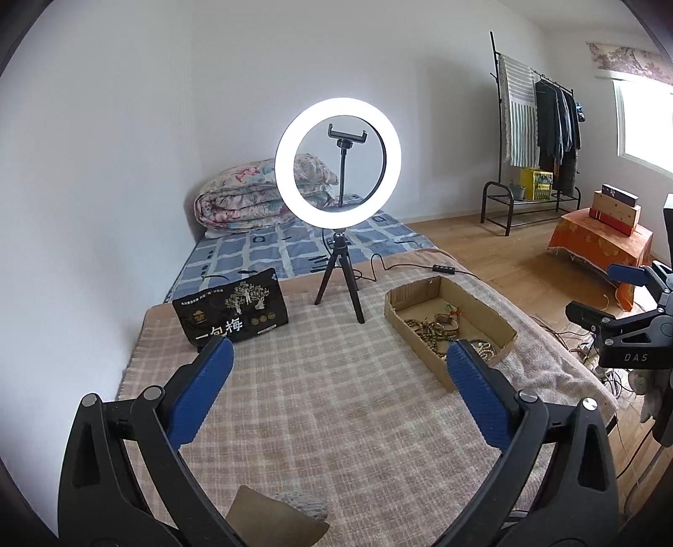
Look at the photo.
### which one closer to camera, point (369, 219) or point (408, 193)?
point (369, 219)

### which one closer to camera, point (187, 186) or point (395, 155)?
point (395, 155)

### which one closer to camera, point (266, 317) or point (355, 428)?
point (355, 428)

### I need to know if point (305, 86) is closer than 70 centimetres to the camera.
no

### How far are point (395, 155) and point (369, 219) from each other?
80.0 centimetres

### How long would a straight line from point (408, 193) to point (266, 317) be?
174.0 centimetres

